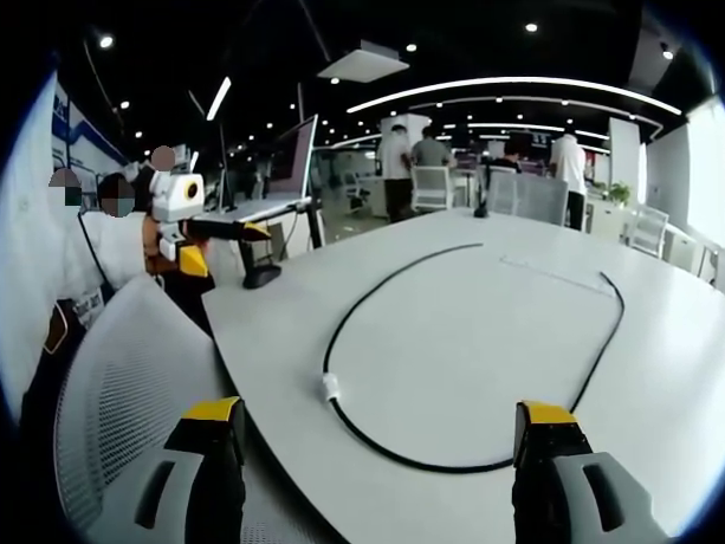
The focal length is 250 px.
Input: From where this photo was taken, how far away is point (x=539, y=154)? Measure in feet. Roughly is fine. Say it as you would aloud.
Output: Eight feet.
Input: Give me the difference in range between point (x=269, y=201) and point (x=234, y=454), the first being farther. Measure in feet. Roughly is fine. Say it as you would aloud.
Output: Two feet.
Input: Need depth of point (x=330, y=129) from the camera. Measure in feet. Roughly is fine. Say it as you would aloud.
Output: Sixteen feet.
